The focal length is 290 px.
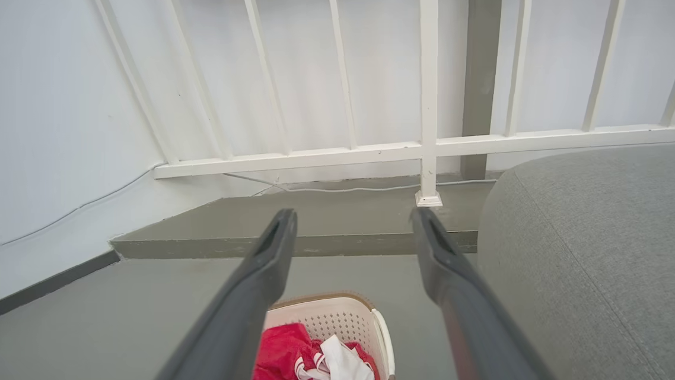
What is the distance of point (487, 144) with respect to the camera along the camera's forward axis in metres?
0.747

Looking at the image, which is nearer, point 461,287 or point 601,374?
point 461,287

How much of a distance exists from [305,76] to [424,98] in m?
0.446

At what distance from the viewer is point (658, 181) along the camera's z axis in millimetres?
320

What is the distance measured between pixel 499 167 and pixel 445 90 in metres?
0.320

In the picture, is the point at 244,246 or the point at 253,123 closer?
the point at 244,246

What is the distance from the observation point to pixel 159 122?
2.856 ft

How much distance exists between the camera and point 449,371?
19.71 inches

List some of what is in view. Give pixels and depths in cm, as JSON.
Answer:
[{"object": "basket", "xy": [344, 319], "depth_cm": 53.9}]

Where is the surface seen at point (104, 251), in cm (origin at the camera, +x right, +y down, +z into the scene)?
(-77.2, 20.3, 95.2)

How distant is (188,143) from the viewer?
978 mm

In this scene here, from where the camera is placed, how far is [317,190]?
1054 mm

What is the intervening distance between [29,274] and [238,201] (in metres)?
0.654

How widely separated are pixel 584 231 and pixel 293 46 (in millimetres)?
915

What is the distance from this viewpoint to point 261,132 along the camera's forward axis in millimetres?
1104

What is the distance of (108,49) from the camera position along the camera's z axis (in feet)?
2.587

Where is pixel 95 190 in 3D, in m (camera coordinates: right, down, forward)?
(-0.738, 0.001, 0.881)

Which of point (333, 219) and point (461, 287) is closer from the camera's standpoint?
point (461, 287)
